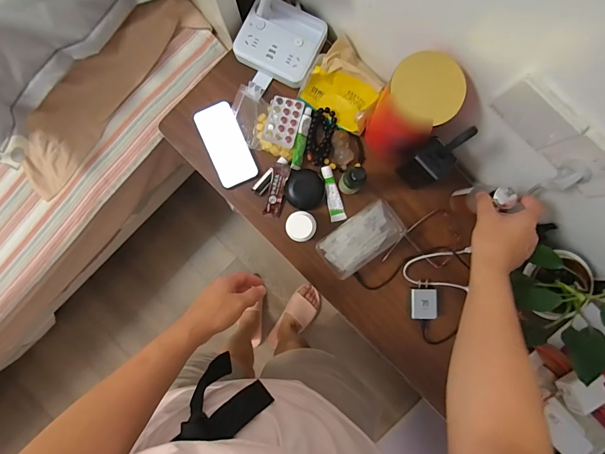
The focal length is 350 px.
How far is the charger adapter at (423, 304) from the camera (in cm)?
62.5
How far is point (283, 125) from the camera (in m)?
0.613
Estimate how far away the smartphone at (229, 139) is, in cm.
63.9
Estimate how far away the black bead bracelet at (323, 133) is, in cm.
62.9
